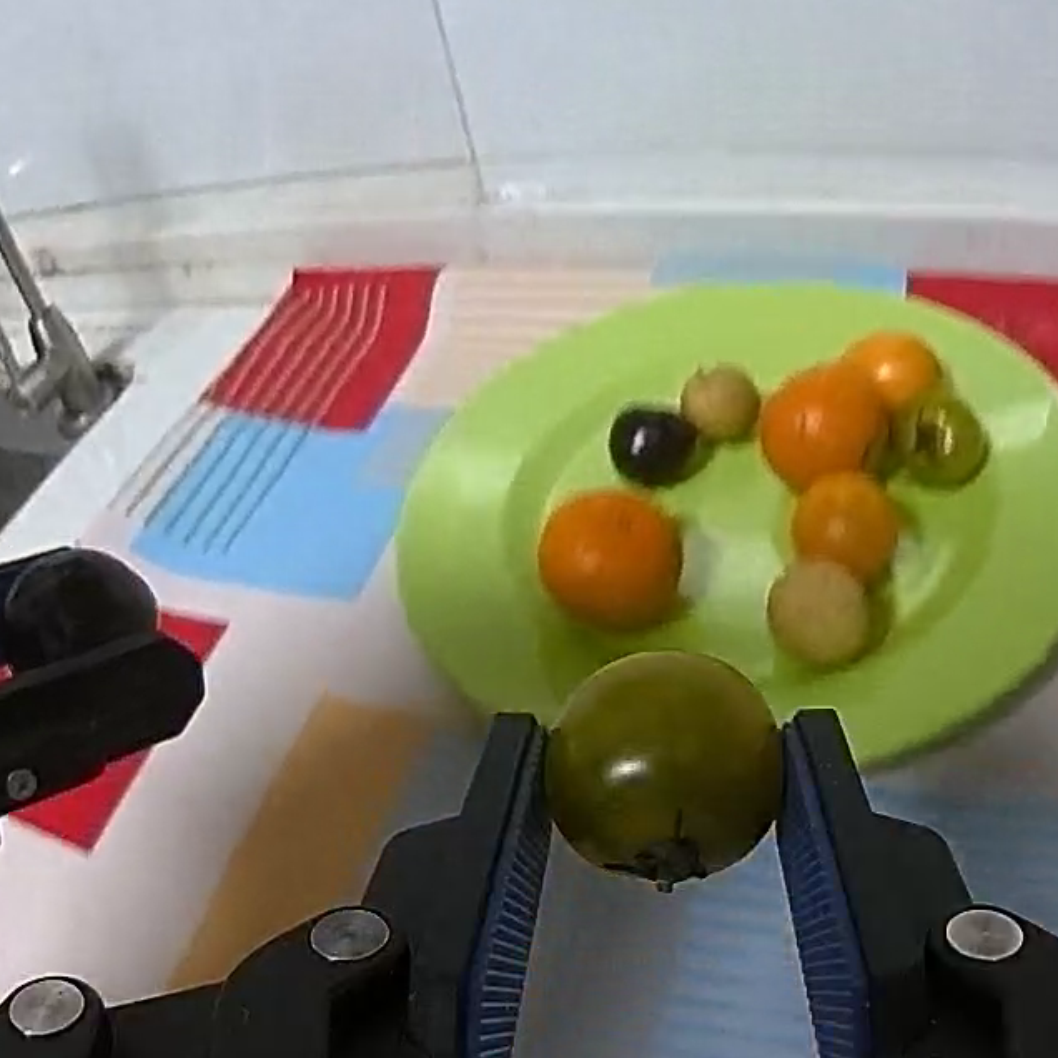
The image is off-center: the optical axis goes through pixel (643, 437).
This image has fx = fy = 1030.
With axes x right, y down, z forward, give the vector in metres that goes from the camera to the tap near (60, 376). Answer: -0.304, -0.045, 0.454
